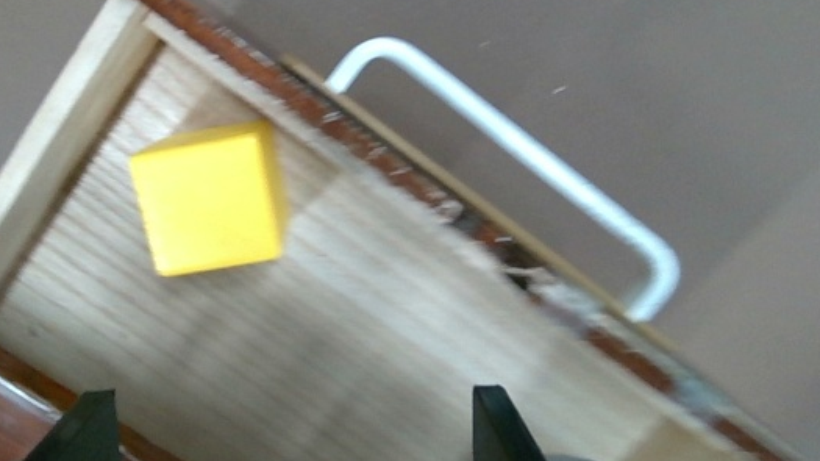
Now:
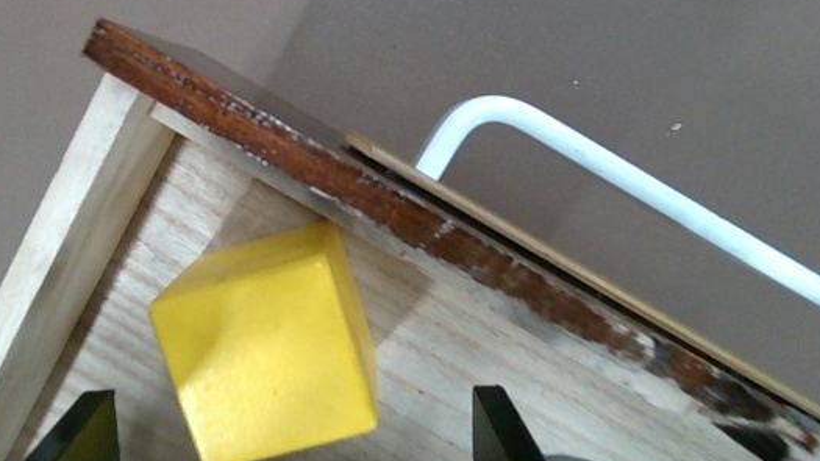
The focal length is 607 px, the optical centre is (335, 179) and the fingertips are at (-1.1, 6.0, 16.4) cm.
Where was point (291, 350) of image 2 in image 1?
[227, 198]
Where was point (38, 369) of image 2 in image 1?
[37, 206]
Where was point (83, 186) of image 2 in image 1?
[91, 66]
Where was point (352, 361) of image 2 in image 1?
[267, 208]
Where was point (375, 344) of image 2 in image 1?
[291, 215]
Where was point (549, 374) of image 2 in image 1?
[415, 250]
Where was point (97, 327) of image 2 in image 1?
[83, 182]
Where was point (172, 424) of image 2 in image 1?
[135, 263]
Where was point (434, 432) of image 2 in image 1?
[329, 285]
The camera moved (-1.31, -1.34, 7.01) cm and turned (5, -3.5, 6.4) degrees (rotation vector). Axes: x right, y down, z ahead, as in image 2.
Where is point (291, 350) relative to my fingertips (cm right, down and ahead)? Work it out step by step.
Match in image 1: (227, 198)
Lens distortion: small
Without the rotation = (227, 198) rotated by (-5, 3.5, -6.4) degrees = (270, 261)
Disparity in y = 261 - 350 = -89 px
Pixels from centre = 261 - 179 = 82 px
Depth = (focal length * move down - pixels from centre * move ahead) / disparity = (607 * (-1.34) - 82 * 7.01) / (-89) = (-813.38 - 574.82) / (-89) = -1388.2 / (-89) = 15.6 cm
Right of the camera = (x - centre x) * depth / focal length = (291 - 335) * 15.6 / 607 = -1.1 cm
Down from the camera = (y - centre y) * depth / focal length = (350 - 179) * 15.6 / 607 = 4.4 cm
From the fingertips = (right, down, depth) - fingertips = (-1.1, 4.4, 15.6) - (-1.1, 6.0, 16.4) = (0.0, -1.6, -0.8) cm
Is that point where the fingertips would close? maybe
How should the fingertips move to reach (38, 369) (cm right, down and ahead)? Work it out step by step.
Match in image 1: (37, 206)
Lens distortion: small
Without the rotation = (37, 206) rotated by (-5, 3.5, -6.4) degrees = (87, 288)
Disparity in y = 288 - 369 = -81 px
Pixels from centre = 288 - 179 = 109 px
Depth = (focal length * move down - pixels from centre * move ahead) / disparity = (607 * (-1.34) - 109 * 7.01) / (-81) = (-813.38 - 764.09) / (-81) = -1577.47 / (-81) = 19.5 cm
Right of the camera = (x - centre x) * depth / focal length = (38 - 335) * 19.5 / 607 = -9.5 cm
Down from the camera = (y - centre y) * depth / focal length = (369 - 179) * 19.5 / 607 = 6.1 cm
From the fingertips = (right, down, depth) - fingertips = (-9.5, 6.1, 19.5) - (-1.1, 6.0, 16.4) = (-8.4, 0.1, 3.1) cm
Is that point where the fingertips would close? no
